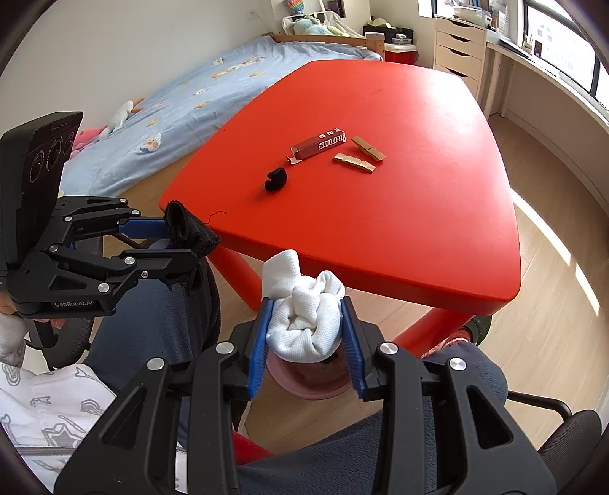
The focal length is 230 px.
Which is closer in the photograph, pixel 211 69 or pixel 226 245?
pixel 226 245

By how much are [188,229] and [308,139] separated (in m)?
0.229

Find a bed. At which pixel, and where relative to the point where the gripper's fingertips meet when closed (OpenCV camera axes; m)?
(198,99), offset (-0.454, -0.668, 0.655)

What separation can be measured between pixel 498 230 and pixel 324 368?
52.1cm

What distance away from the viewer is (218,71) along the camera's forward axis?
3.541 feet

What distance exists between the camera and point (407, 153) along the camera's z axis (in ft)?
0.946

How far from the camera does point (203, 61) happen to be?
1.208 metres

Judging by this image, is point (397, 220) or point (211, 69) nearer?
point (397, 220)

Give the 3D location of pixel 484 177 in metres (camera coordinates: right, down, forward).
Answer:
(0.251, -0.098, 0.246)

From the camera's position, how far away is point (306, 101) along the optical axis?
42.0cm

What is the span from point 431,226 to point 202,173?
0.335 meters

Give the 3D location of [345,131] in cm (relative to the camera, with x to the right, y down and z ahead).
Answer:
(6.4, -18.2, 33.5)

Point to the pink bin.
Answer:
[310,383]

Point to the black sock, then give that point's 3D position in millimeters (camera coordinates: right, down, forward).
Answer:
(188, 230), at (-81, -12, 152)

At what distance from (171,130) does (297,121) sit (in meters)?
0.499

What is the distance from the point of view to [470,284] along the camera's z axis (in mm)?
182

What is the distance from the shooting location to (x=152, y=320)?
0.240 metres

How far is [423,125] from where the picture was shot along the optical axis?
32.3 centimetres

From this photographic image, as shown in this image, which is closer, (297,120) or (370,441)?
(370,441)

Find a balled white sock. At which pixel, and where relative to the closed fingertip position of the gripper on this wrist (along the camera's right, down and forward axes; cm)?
[305, 312], offset (-0.1, -0.9, -3.2)

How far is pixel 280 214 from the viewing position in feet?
0.866
